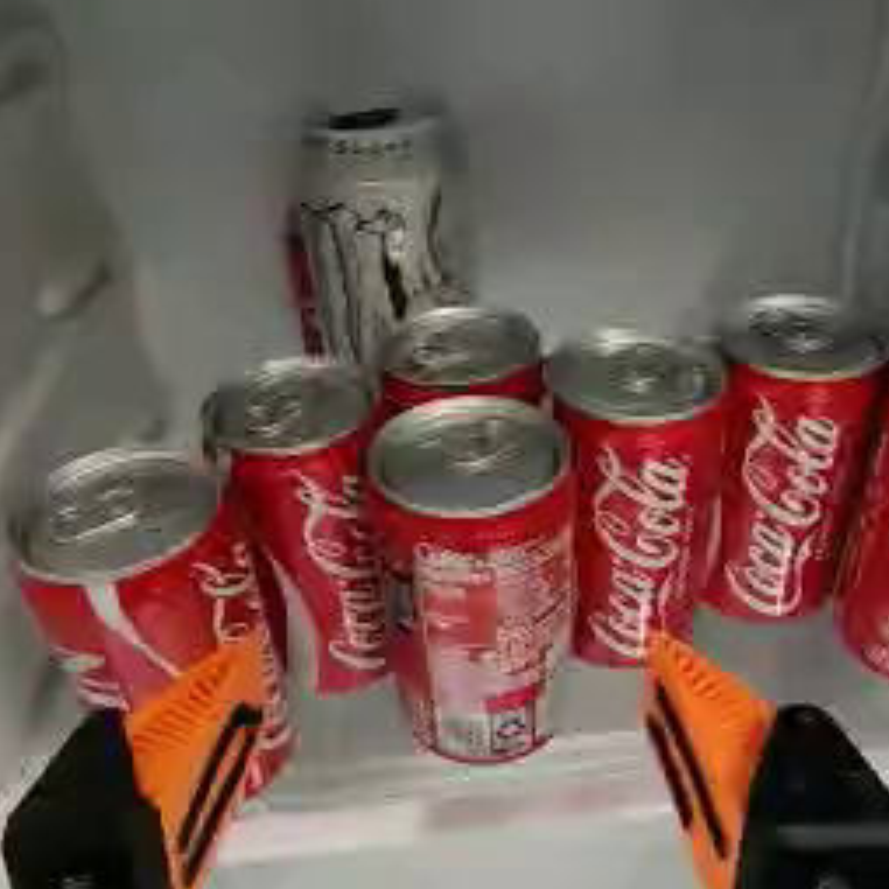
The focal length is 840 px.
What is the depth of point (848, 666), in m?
0.278
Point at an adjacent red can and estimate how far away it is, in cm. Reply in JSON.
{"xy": [806, 369], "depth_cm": 24.5}
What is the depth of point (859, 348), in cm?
25.2
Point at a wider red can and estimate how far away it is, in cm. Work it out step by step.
Location: (138, 565)
Edge pixels: (53, 650), (261, 602)
Span in pixels = √((261 − 53)² + (650 − 602)²) = 213 px
Real span ≈ 5.3 cm
Depth = focal length × real span ÷ span in pixels = 840 × 5.3 ÷ 213 = 20.9 cm
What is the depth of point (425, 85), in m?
0.381
